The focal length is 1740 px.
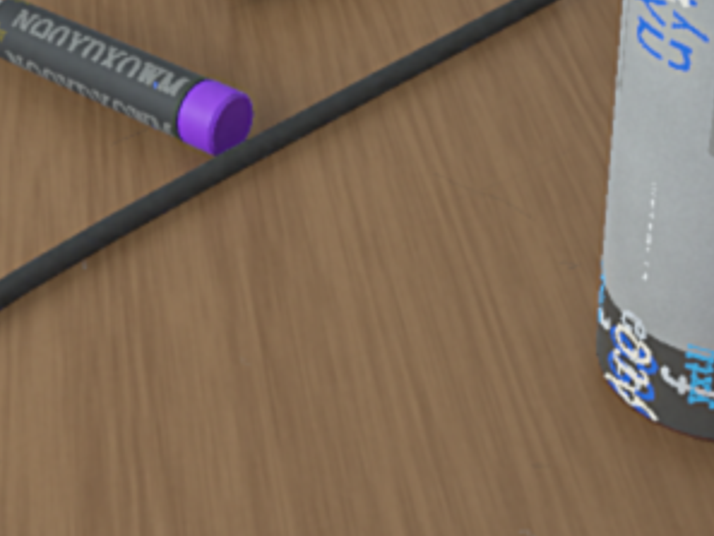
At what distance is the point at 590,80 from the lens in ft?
1.511

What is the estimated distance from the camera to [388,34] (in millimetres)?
481

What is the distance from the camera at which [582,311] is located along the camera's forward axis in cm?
39.0

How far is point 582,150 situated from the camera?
17.19 inches

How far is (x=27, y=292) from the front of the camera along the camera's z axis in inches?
15.60
